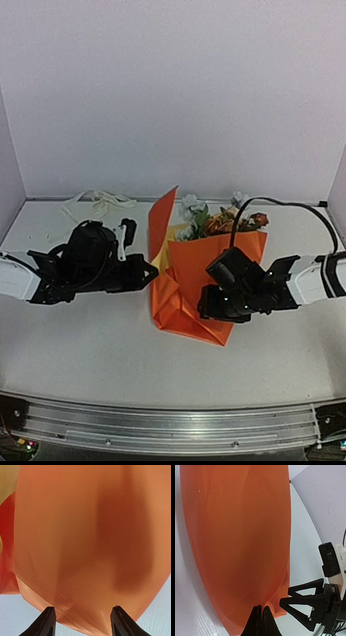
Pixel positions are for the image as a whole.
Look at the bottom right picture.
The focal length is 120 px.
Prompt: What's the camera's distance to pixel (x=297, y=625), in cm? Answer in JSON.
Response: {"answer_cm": 29.5}

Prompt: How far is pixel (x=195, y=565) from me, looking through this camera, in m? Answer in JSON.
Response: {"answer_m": 0.200}

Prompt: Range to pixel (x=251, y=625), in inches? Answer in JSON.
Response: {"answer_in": 2.6}

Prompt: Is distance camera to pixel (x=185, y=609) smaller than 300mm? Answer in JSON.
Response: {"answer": true}

